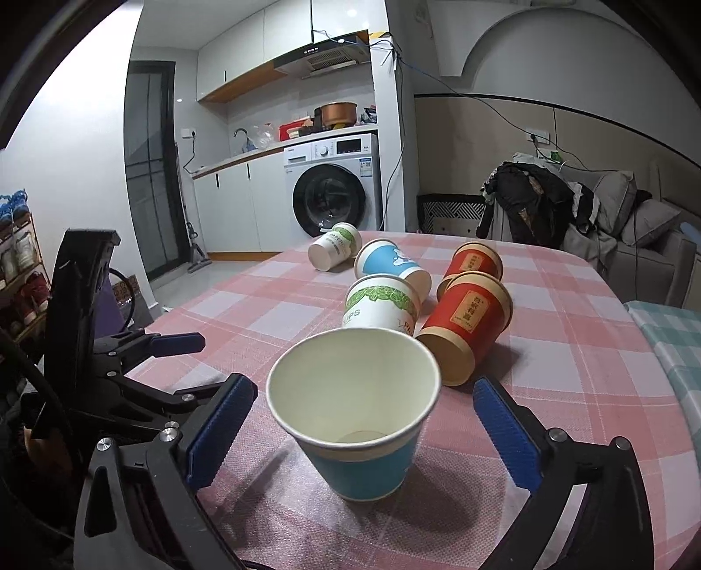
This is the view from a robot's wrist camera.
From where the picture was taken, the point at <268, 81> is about 2.23 meters away.
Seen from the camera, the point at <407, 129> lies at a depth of 1.74 meters.
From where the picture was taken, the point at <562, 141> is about 1.57 meters away.
